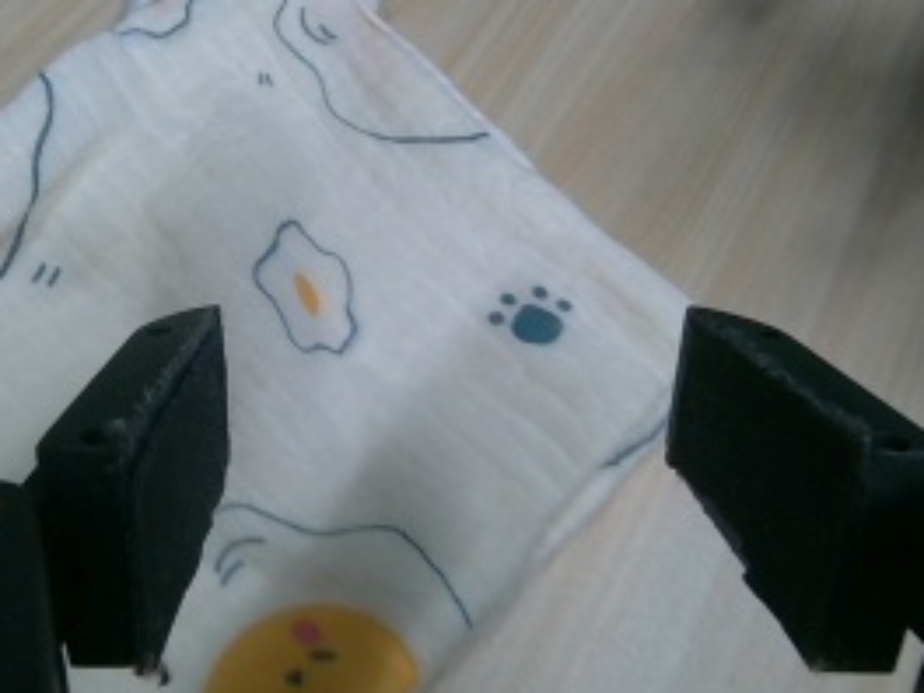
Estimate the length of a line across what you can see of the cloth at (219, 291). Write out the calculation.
True size ≈ 14.3 cm
Edge pixels: (54, 64), (468, 632)
Apparent size = √((468 − 54)² + (632 − 64)²) = 703 px
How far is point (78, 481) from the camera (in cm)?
6.8
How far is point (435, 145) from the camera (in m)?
0.180
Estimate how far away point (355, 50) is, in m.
0.189
